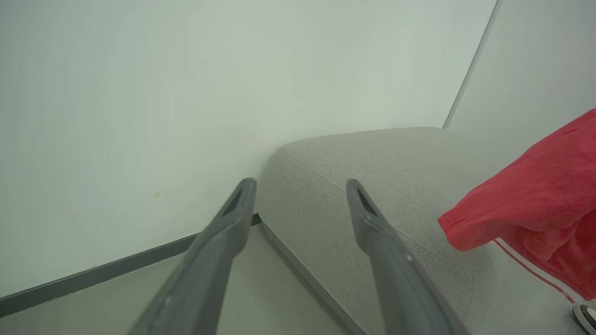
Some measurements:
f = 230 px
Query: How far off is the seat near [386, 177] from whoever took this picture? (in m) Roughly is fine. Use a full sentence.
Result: Along the camera's viewing axis, the seat near [386, 177] is 0.48 meters out.
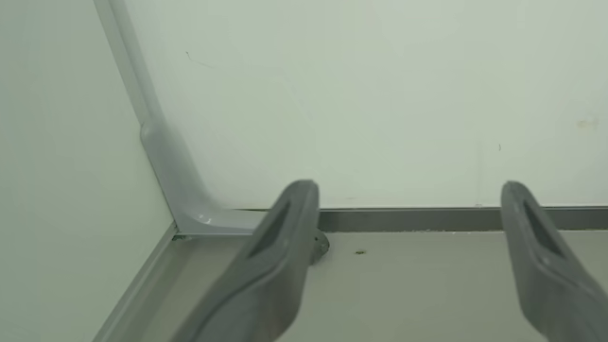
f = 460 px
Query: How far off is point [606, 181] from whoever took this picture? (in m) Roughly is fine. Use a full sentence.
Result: Along the camera's viewing axis, point [606, 181] is 0.62 meters out.
